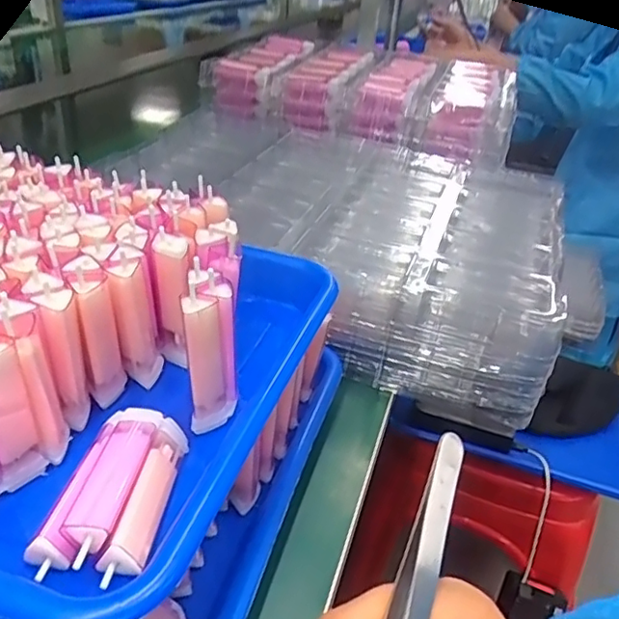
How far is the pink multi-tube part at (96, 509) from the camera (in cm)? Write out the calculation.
Edges: (150, 409), (41, 581)
Actual size ≈ 8.0 cm
Size in pixels = √((150 - 41)² + (581 - 409)²) = 204 px
Focal length ≈ 590 px
Depth = focal length × actual size / size in pixels = 590 × 8.0 / 204 = 23.1 cm
